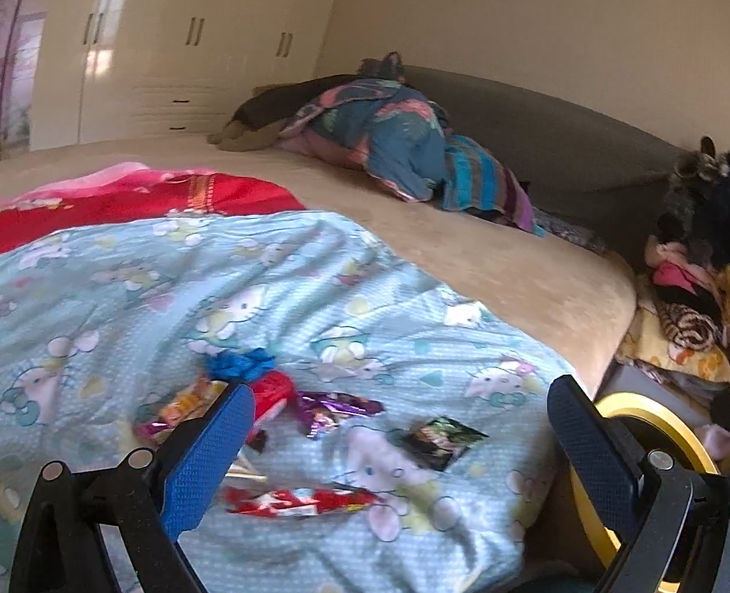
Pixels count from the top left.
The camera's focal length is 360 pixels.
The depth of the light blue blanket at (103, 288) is 14 inches.
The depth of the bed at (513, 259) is 35 inches.
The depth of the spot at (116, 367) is 10 inches.
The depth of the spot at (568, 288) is 31 inches.
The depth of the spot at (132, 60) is 67 inches.
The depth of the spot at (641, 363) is 34 inches.
